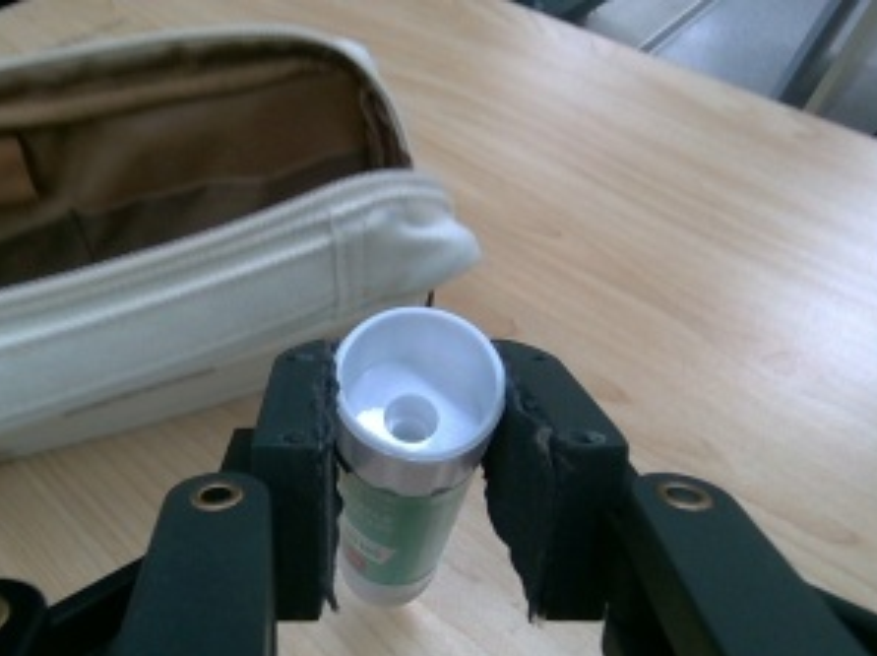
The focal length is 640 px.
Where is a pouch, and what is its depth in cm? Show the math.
Pixel: (48, 234)
Edge pixels: (32, 58), (120, 429)
Span in pixels = √((120 − 32)² + (429 − 58)²) = 381 px
Physical span ≈ 12.0 cm
Depth = focal length × physical span ÷ span in pixels = 640 × 12.0 ÷ 381 = 20.2 cm
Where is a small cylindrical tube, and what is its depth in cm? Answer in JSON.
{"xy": [417, 367], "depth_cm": 10.9}
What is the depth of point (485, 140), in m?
0.345
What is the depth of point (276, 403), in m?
0.085
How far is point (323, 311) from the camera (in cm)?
16.5
